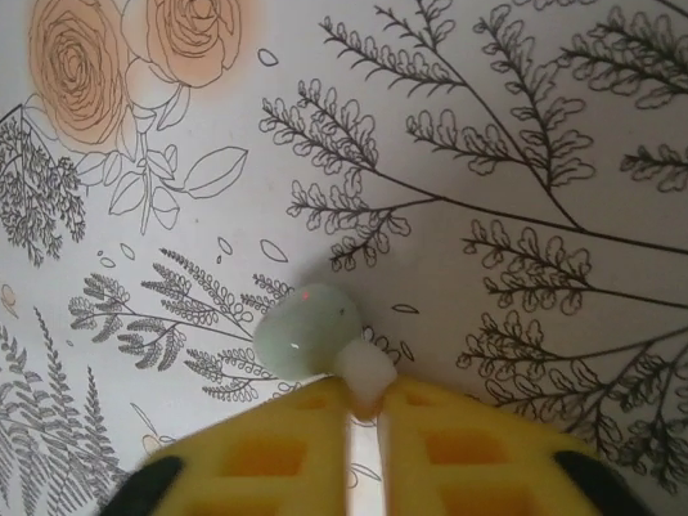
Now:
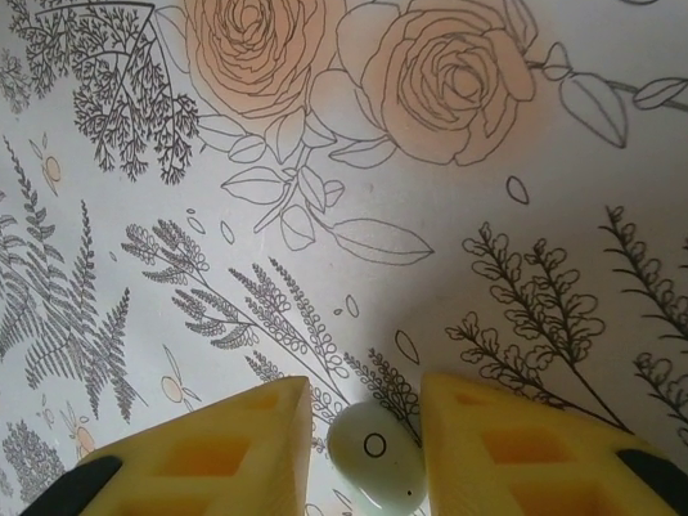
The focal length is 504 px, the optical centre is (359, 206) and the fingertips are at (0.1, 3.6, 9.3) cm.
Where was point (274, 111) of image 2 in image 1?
[114, 123]
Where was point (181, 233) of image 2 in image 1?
[102, 278]
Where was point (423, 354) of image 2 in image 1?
[285, 248]
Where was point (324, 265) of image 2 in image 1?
[193, 224]
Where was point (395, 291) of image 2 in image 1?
[243, 206]
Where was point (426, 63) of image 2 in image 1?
[176, 12]
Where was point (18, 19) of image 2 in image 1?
out of view
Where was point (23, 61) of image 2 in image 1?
out of view
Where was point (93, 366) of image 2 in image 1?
[94, 474]
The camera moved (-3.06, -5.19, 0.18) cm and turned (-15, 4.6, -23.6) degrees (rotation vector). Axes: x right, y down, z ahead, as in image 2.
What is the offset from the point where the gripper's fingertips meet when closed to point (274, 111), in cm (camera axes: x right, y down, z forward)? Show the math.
Match in image 1: (114, 123)
Lens distortion: small
Corrected for the turn = (114, 123) rotated by (15, -4.6, 23.6) degrees = (124, -145)
Shift in y = -145 - 111 = -256 px
Pixels from centre = -145 - 206 = -351 px
Depth = (focal length · move down - pixels from centre · move ahead) / shift = (504 · (-5.19) - (-351) · 0.18) / (-256) = (-2615.76 - (-63.18)) / (-256) = -2552.58 / (-256) = 10.0 cm
Right of the camera = (x - centre x) · depth / focal length = (274 - 359) · 10.0 / 504 = -1.7 cm
Down from the camera = (y - centre y) · depth / focal length = (111 - 206) · 10.0 / 504 = -1.9 cm
From the fingertips = (right, down, depth) - fingertips = (-1.7, -1.9, 10.0) - (0.1, 3.6, 9.3) = (-1.8, -5.5, 0.7) cm
Between the fingers? no
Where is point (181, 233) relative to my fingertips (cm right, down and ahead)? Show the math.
Match in image 1: (102, 278)
Lens distortion: small
Corrected for the turn = (102, 278) rotated by (15, -4.6, 23.6) degrees = (62, 23)
Shift in y = 23 - 233 = -210 px
Pixels from centre = 23 - 206 = -183 px
Depth = (focal length · move down - pixels from centre · move ahead) / shift = (504 · (-5.19) - (-183) · 0.18) / (-210) = (-2615.76 - (-32.94)) / (-210) = -2582.82 / (-210) = 12.3 cm
Right of the camera = (x - centre x) · depth / focal length = (181 - 359) · 12.3 / 504 = -4.3 cm
Down from the camera = (y - centre y) · depth / focal length = (233 - 206) · 12.3 / 504 = 0.7 cm
From the fingertips = (right, down, depth) - fingertips = (-4.3, 0.7, 12.3) - (0.1, 3.6, 9.3) = (-4.4, -2.9, 3.0) cm
Between the fingers? no
